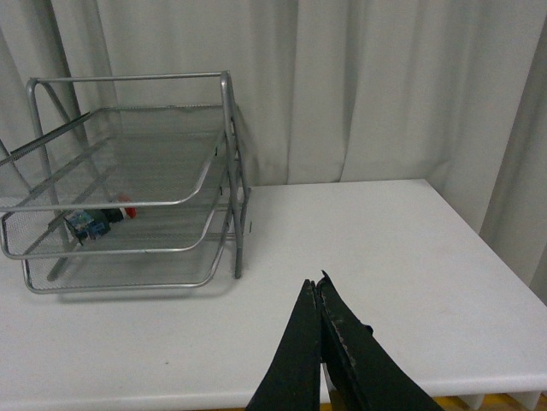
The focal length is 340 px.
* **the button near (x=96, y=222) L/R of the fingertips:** left
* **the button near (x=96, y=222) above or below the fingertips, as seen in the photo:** above
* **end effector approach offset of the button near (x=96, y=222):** 291 mm
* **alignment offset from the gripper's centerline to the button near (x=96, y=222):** 237 mm left, 161 mm down
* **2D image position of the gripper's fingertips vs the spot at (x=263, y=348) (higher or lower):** higher
